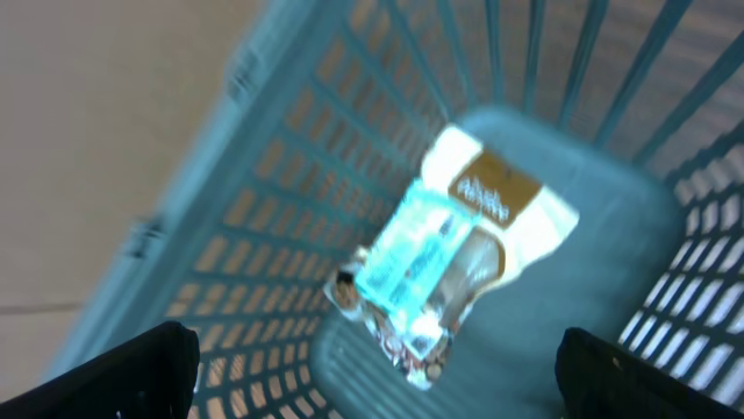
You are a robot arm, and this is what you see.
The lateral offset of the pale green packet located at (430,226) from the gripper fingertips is 2.1 in to the right.
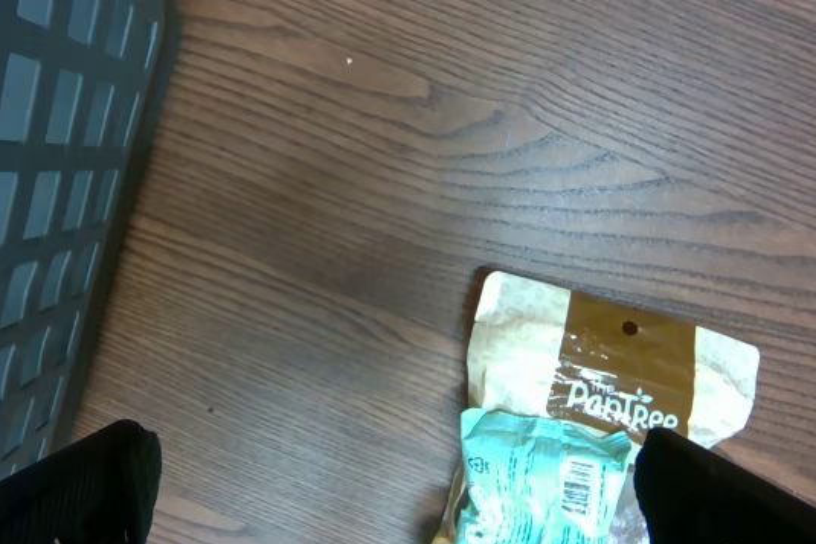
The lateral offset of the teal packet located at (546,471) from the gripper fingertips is 3.0 in to the right.
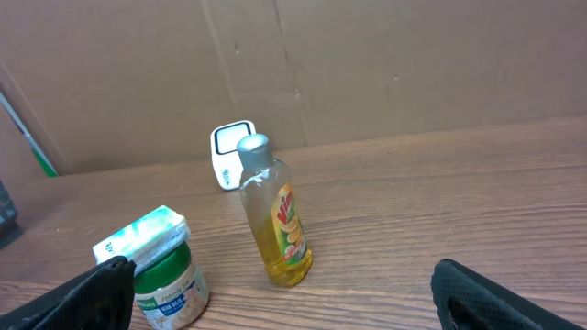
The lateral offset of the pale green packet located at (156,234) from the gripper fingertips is 4.9 in to the left.
